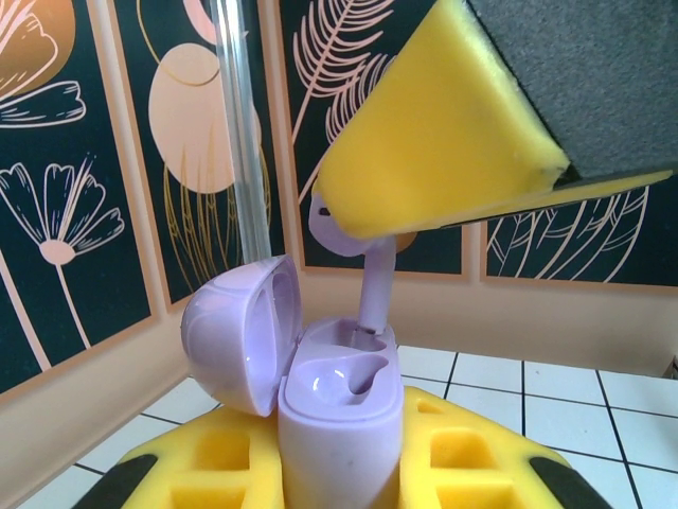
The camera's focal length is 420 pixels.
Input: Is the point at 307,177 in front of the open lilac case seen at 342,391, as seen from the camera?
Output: No
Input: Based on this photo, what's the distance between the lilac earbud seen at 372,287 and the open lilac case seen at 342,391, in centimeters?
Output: About 2.3 cm, straight-line.
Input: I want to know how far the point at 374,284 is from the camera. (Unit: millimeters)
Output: 84 mm, roughly.
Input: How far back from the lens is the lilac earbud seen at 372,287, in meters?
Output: Around 0.084 m.
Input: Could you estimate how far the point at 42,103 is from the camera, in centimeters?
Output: I'd estimate 48.7 cm.
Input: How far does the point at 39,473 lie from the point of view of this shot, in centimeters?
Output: I'd say 49.0 cm.
